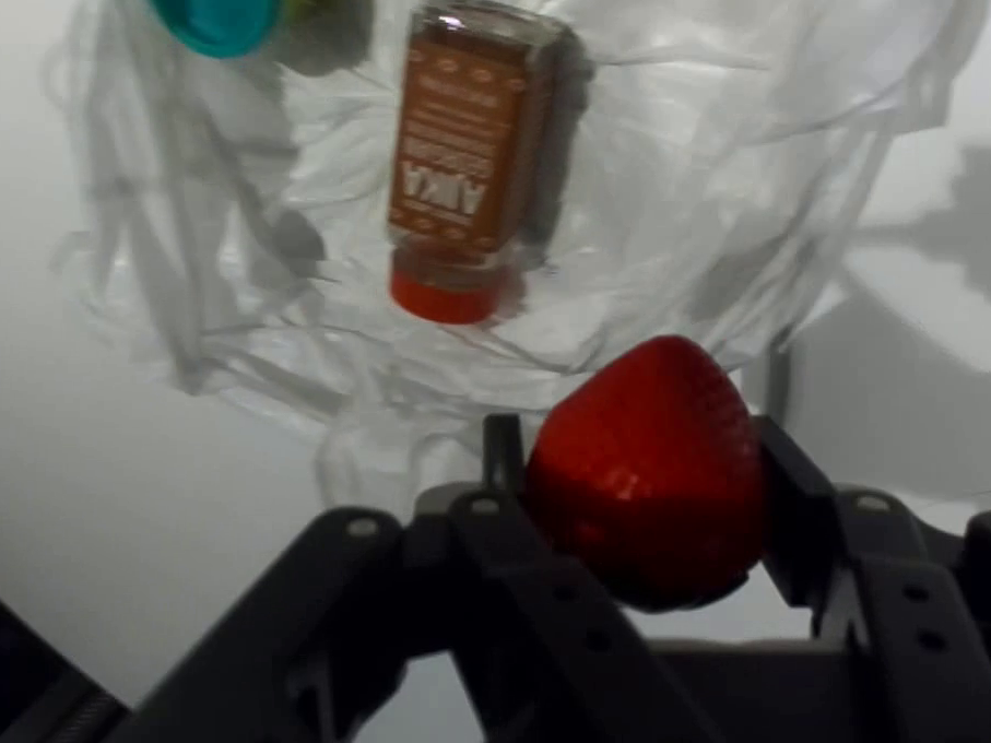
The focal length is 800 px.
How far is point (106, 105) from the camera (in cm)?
28.0
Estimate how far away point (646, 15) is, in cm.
26.2
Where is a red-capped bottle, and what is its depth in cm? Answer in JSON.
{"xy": [470, 137], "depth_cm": 26.0}
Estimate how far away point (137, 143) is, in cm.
27.9
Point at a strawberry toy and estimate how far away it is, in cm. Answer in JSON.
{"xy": [651, 475], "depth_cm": 13.1}
